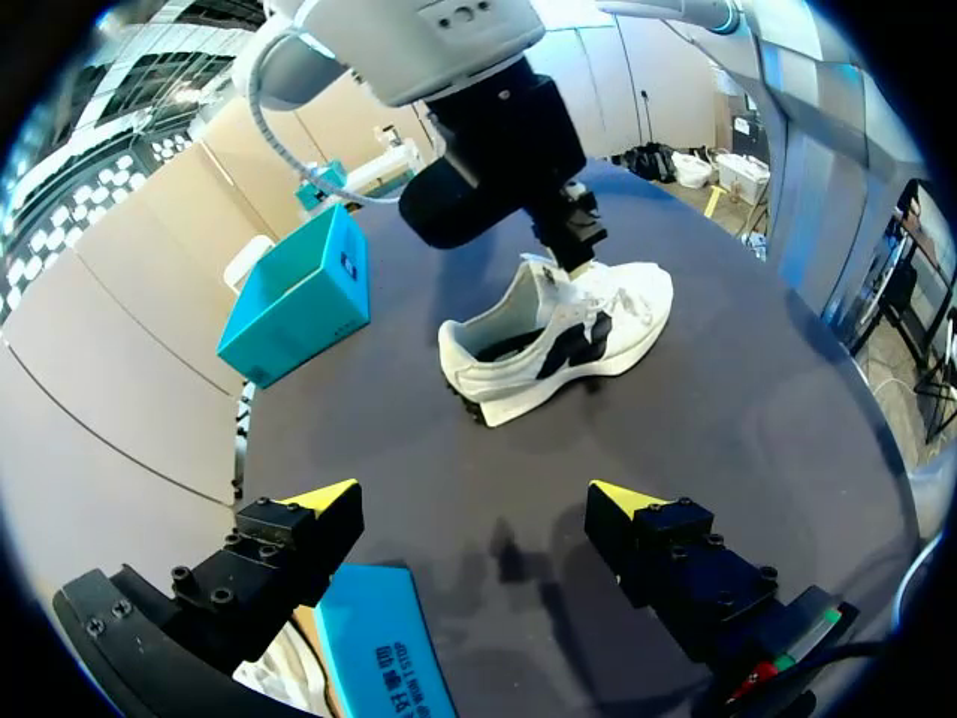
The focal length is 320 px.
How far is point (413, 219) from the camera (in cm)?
16.7
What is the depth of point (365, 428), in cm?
41.2
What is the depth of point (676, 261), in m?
0.389
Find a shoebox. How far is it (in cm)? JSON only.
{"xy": [304, 299], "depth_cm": 45.7}
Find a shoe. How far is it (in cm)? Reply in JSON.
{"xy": [557, 329], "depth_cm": 28.1}
